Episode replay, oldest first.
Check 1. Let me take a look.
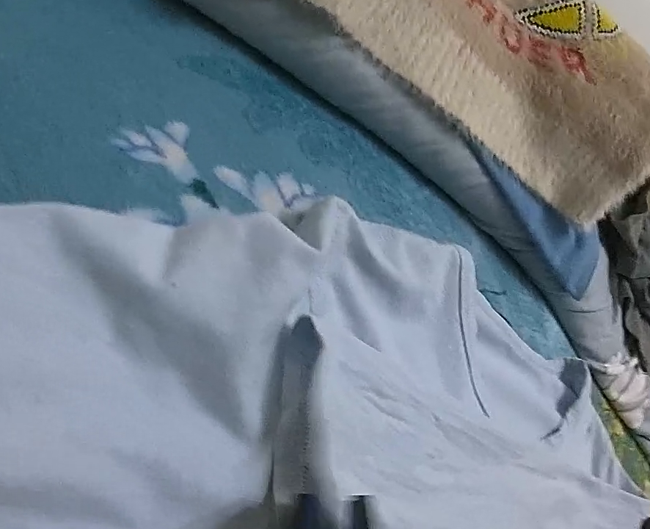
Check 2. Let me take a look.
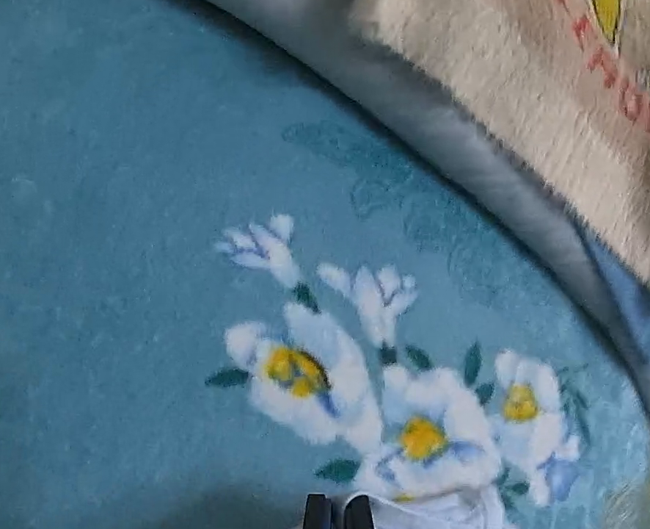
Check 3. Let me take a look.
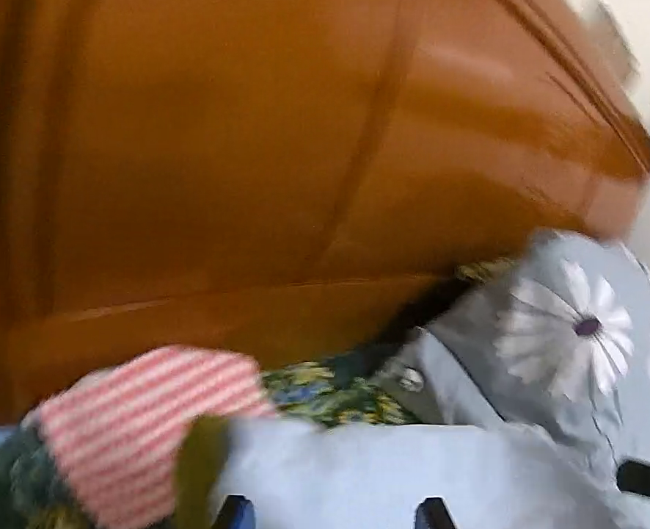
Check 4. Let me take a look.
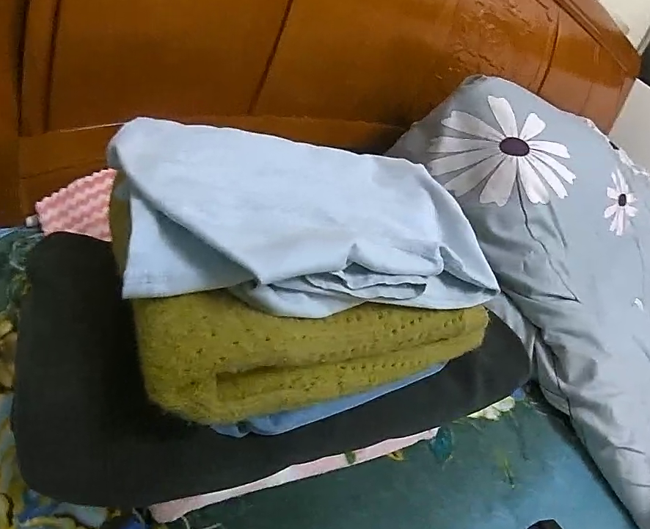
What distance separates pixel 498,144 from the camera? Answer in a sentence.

Relative to the camera, pixel 498,144 sits at a depth of 582 mm.

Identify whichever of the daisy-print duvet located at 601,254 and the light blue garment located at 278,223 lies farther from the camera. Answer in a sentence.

Between the daisy-print duvet located at 601,254 and the light blue garment located at 278,223, the one lying at greater depth is the daisy-print duvet.

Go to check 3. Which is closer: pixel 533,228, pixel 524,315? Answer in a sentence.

Comparing pixel 533,228 and pixel 524,315, the smaller distance from the camera belongs to pixel 524,315.

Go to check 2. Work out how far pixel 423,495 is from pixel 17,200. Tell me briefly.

The distance of pixel 423,495 from pixel 17,200 is about 194 mm.

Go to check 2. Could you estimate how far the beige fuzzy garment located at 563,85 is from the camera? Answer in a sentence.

The picture puts the beige fuzzy garment located at 563,85 at a depth of 204 mm.

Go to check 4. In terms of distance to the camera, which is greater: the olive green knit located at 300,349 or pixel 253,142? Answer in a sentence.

Of the olive green knit located at 300,349 and pixel 253,142, the camera is farther from pixel 253,142.

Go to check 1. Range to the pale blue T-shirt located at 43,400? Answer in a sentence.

The estimated depth of the pale blue T-shirt located at 43,400 from the camera is 93 mm.

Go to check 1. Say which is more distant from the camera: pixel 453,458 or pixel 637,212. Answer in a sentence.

Of pixel 453,458 and pixel 637,212, the one sitting further away is pixel 637,212.

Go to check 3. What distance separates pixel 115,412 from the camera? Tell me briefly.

The camera's distance to pixel 115,412 comes out to 342 mm.

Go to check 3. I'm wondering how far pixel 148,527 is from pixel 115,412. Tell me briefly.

The 3D distance between pixel 115,412 and pixel 148,527 comes to 103 mm.

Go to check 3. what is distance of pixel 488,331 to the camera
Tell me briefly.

Measured from the camera, pixel 488,331 is 524 mm away.

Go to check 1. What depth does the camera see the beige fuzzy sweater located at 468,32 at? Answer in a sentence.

Looking through the camera, the beige fuzzy sweater located at 468,32 is about 244 mm away.

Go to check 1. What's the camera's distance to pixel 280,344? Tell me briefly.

Looking through the camera, pixel 280,344 is about 141 mm away.

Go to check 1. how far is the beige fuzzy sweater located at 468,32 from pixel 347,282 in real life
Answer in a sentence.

Measured point to point, pixel 347,282 and the beige fuzzy sweater located at 468,32 are 185 mm apart.

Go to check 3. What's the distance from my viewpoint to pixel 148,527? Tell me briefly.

The picture puts pixel 148,527 at a depth of 293 mm.

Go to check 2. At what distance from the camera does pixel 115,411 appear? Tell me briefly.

Pixel 115,411 is at a depth of 121 mm.

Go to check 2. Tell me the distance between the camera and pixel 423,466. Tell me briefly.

The camera sees pixel 423,466 at a depth of 174 mm.

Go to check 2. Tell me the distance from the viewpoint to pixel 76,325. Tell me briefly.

The depth at pixel 76,325 is 123 mm.

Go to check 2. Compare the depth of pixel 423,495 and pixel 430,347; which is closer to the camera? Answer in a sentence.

Pixel 423,495 and pixel 430,347 differ in depth, and the closer of them is pixel 423,495.

